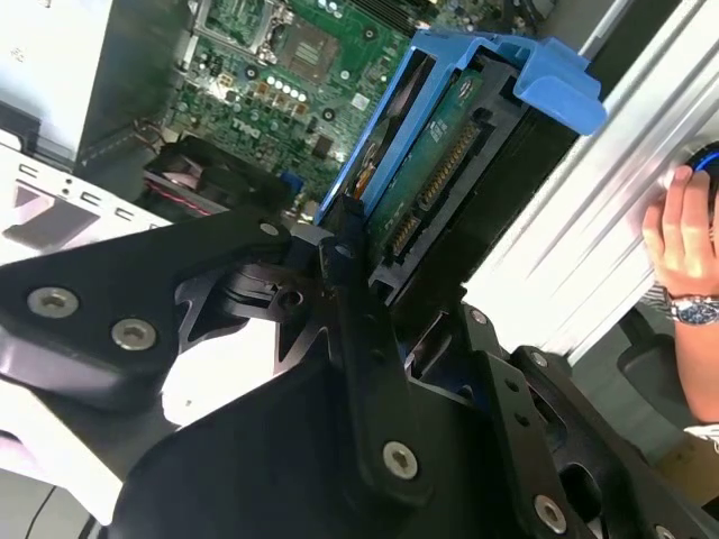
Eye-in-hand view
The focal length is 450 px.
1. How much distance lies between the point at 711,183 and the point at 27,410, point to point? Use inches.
Approx. 20 inches
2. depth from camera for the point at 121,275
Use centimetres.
Approx. 8 centimetres
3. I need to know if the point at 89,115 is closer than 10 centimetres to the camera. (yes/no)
No
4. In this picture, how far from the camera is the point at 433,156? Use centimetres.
Approx. 12 centimetres
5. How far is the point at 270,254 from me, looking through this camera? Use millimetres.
Approx. 106 millimetres
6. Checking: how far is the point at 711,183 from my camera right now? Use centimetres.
Approx. 40 centimetres
